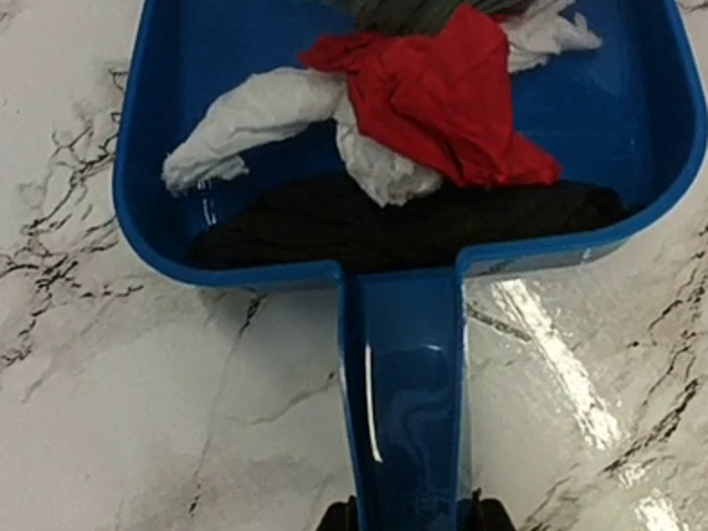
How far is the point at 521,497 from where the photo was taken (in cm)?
13.2

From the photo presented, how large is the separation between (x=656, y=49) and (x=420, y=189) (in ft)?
0.197

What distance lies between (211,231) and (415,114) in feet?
0.156

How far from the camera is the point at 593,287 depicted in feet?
0.434

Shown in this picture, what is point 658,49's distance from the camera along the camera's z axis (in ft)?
0.357

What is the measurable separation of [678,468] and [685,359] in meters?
0.027

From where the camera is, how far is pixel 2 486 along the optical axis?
15.2 cm

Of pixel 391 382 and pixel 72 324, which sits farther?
pixel 72 324

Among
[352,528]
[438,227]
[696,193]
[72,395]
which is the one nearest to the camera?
[352,528]

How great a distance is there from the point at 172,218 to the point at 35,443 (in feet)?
0.275

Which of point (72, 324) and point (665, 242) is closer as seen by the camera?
point (665, 242)

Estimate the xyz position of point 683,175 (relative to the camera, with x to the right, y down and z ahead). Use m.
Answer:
(0.055, -0.014, 0.090)

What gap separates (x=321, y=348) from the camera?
14.1 cm

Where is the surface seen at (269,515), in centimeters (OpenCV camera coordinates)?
(-2.1, 6.1, 14.0)

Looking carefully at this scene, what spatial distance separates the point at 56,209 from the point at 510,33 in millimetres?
125

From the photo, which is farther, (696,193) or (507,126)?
(696,193)

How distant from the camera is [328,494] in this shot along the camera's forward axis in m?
0.138

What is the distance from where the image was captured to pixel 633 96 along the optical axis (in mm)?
119

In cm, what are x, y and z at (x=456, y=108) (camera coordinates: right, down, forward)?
(1.7, -2.6, 9.6)

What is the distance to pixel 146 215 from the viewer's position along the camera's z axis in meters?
0.116

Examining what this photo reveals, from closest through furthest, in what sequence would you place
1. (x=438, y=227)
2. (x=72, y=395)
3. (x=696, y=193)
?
(x=438, y=227) → (x=696, y=193) → (x=72, y=395)

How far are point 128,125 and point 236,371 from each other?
2.45 inches

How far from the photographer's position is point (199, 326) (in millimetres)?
146
